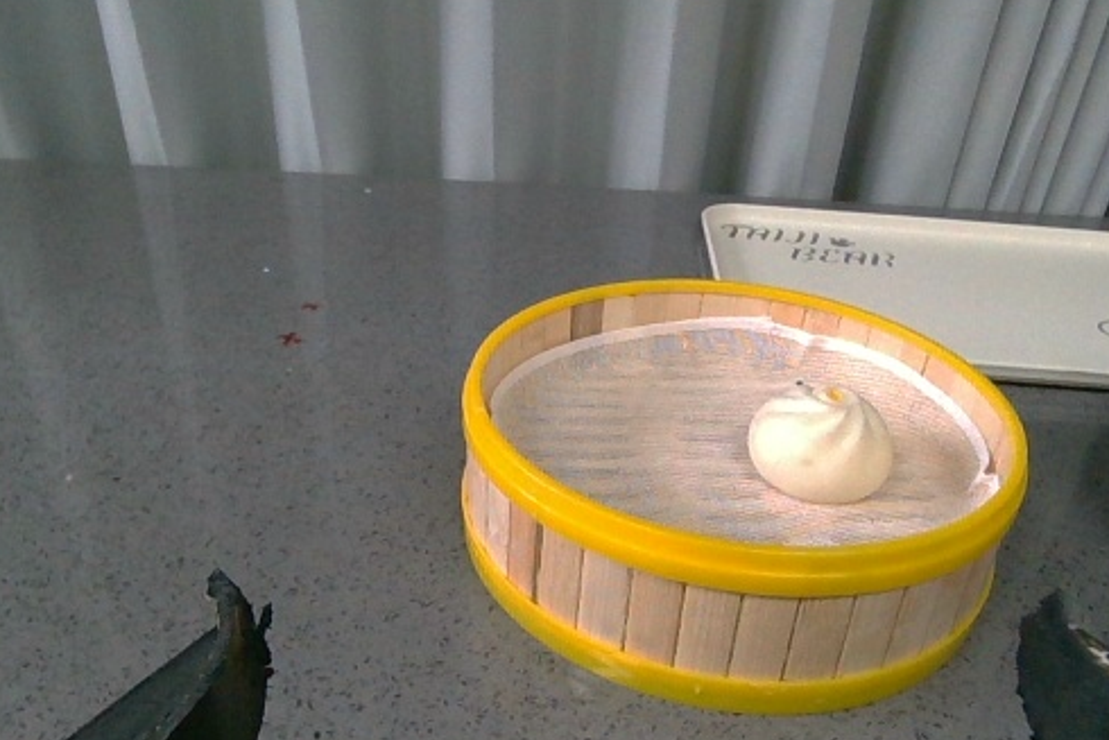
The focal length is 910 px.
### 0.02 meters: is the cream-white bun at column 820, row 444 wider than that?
yes

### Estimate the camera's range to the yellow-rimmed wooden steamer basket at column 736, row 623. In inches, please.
It's 11.0 inches away.

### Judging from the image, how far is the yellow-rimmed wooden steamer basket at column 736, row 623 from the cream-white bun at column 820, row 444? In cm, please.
I'd say 9.9 centimeters.

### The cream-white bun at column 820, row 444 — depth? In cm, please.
Depth: 34.7 centimeters.

